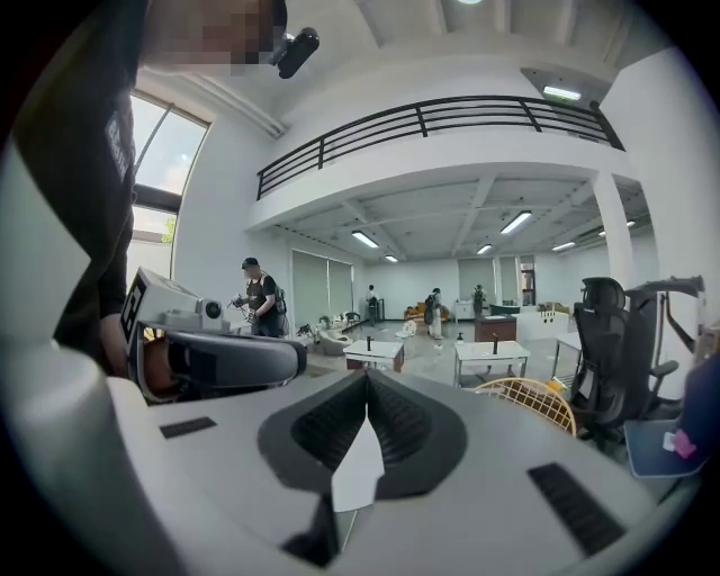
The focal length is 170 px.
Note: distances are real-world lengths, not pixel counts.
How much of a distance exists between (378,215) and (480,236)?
3.296m

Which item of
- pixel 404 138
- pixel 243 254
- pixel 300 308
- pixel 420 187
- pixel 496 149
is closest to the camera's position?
pixel 496 149

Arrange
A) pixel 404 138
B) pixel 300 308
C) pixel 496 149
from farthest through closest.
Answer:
pixel 300 308 → pixel 404 138 → pixel 496 149

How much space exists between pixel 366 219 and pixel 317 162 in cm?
127.6

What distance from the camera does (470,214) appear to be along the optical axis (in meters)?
2.723

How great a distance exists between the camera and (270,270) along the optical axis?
3310 millimetres

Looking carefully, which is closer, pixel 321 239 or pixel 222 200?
pixel 222 200

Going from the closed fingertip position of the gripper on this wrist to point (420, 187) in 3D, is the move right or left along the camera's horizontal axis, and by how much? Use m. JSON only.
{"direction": "right", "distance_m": 0.836}

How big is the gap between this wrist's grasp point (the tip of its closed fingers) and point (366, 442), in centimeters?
55.6

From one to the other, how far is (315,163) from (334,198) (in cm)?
88.8

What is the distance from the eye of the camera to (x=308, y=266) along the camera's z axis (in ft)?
14.988

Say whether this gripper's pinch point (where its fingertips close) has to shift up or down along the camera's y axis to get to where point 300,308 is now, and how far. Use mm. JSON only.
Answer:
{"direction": "down", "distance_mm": 577}

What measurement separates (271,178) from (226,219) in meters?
1.194

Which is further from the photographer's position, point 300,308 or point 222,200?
point 300,308

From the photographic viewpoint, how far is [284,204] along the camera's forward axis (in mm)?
2319

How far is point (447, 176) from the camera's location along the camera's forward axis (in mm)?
1575

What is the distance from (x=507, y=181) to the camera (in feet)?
5.829

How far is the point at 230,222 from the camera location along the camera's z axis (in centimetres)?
247.7

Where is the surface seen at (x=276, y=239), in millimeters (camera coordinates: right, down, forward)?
(-1916, -1005, 3443)

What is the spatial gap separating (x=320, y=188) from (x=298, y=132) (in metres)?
2.005

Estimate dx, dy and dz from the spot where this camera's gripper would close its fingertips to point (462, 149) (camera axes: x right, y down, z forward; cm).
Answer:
(104.7, -147.1, 123.9)

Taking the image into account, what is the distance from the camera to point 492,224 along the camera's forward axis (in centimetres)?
335.3

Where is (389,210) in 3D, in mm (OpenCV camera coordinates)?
(495, -1380, 3015)

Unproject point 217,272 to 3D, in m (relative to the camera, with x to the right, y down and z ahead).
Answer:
(-2.416, -0.197, 2.319)

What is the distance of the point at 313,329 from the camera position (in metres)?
4.640

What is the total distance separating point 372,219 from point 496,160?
231.5 cm
